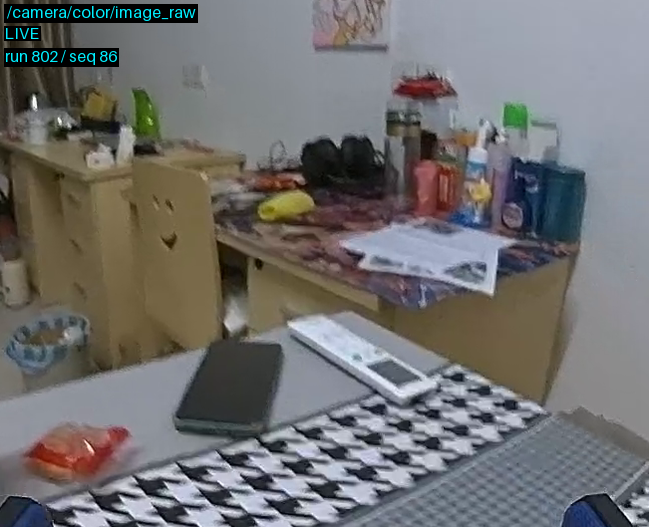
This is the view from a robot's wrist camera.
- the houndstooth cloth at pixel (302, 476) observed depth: 0.44 m
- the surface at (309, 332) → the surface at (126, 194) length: 1.35 m
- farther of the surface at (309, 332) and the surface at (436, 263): the surface at (436, 263)
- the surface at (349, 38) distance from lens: 1.61 m
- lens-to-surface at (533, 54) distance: 1.19 m
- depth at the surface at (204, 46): 2.22 m
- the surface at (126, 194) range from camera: 1.83 m
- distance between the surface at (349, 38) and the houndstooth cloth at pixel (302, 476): 1.40 m
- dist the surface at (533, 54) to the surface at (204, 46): 1.41 m
